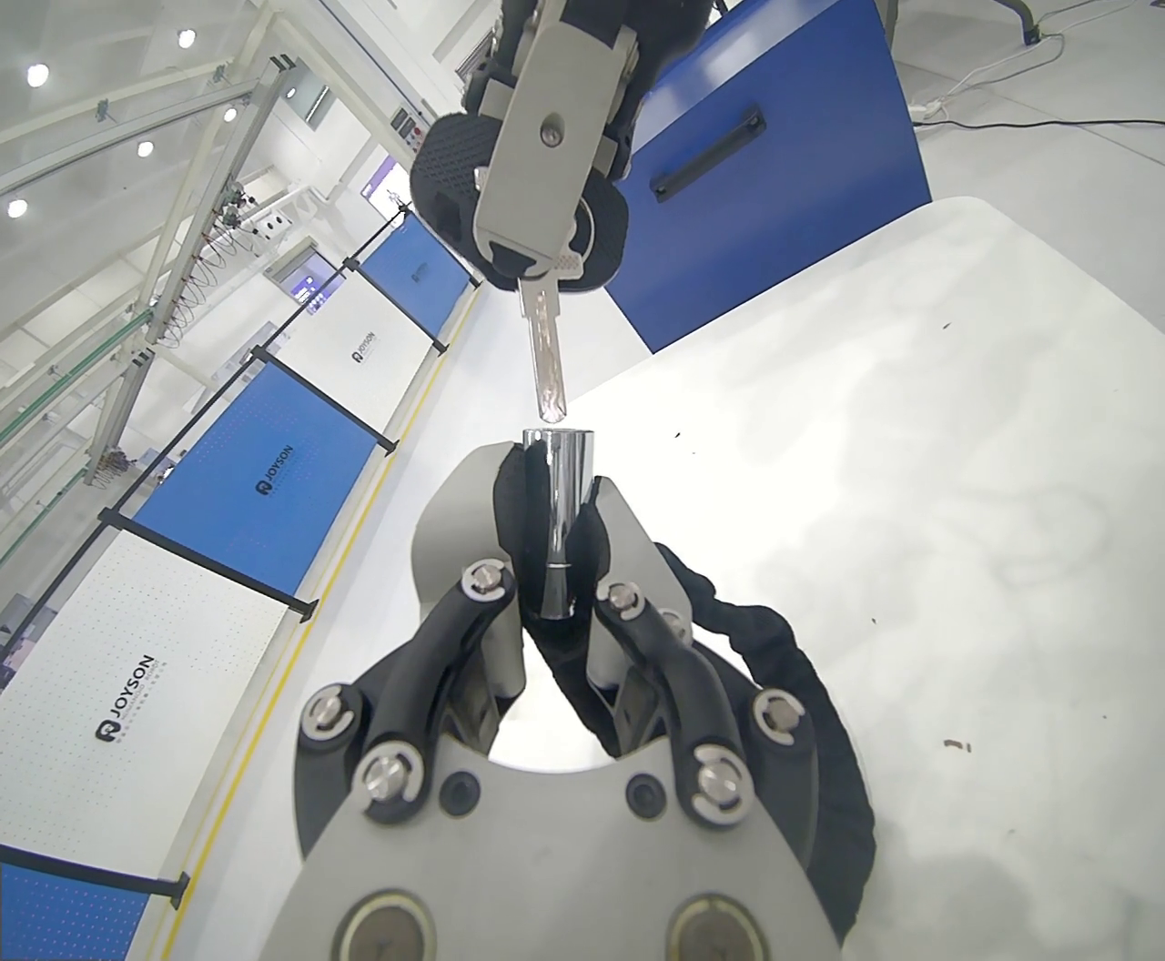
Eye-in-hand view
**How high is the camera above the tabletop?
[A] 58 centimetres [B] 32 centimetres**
[B] 32 centimetres

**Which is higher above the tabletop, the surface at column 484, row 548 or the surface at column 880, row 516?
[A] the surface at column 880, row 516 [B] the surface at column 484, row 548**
[B] the surface at column 484, row 548

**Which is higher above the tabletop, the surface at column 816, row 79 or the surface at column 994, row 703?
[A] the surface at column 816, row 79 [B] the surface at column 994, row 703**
[A] the surface at column 816, row 79

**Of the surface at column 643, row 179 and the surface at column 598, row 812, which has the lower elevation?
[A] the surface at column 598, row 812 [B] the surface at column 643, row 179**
[B] the surface at column 643, row 179

